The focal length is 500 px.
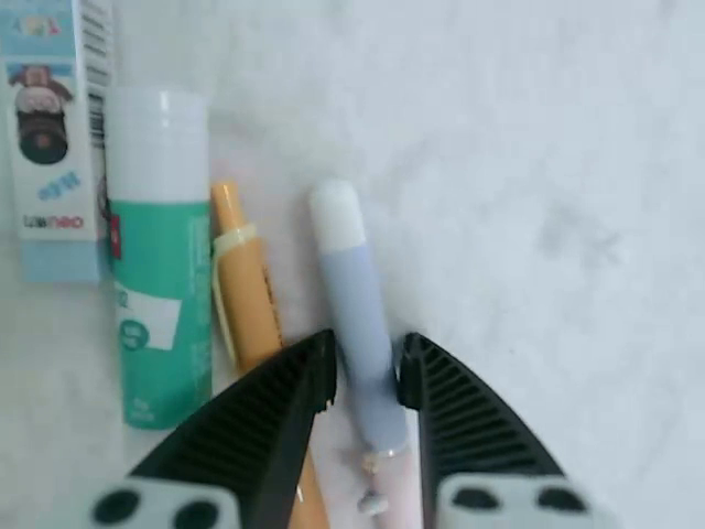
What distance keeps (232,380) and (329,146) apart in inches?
2.72

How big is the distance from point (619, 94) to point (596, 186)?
2.2 centimetres

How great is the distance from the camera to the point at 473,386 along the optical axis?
0.344 ft

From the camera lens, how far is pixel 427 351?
0.403 ft

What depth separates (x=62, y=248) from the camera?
4.40 inches

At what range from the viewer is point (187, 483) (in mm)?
81

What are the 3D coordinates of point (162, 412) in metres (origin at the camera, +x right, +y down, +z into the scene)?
(-0.043, 0.036, 0.118)

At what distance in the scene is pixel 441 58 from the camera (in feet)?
0.392

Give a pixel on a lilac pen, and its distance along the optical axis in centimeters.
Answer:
[349, 287], 12.5 centimeters

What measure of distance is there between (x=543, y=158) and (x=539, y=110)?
12 mm

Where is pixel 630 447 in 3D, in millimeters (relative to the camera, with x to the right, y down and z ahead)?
(81, 54, 144)

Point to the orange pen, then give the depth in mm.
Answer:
(248,299), 128 mm

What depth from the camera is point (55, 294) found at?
132 mm

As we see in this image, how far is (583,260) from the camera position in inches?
5.15

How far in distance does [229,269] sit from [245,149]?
3.0 cm

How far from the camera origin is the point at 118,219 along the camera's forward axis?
110mm
